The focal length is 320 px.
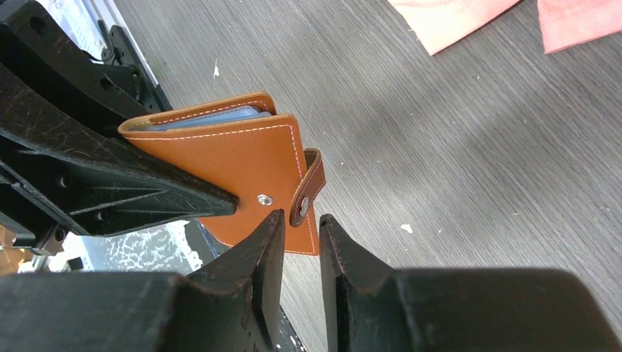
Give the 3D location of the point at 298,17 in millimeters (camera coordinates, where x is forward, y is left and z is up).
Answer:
(304, 9, 156)

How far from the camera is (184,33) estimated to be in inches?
15.77

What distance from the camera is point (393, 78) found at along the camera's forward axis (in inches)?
10.32

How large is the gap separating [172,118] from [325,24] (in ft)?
0.657

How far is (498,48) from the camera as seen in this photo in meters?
0.218

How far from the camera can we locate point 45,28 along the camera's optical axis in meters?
0.131

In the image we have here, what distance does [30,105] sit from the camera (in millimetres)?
118

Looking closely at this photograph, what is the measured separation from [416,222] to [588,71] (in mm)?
152

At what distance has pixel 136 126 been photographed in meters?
0.146

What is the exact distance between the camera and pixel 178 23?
404mm

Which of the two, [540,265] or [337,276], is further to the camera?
[540,265]

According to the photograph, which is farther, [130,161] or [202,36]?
[202,36]

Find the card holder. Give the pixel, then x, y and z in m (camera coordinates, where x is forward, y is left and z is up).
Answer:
[243, 169], at (0.153, 0.031, 0.005)

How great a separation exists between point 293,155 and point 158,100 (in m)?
0.375

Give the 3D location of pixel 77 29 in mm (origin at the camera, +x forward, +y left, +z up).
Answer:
(550, 403, 264)

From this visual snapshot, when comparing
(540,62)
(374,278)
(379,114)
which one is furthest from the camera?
(379,114)

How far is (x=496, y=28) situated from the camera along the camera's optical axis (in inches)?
8.54

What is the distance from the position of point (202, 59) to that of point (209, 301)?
0.400m
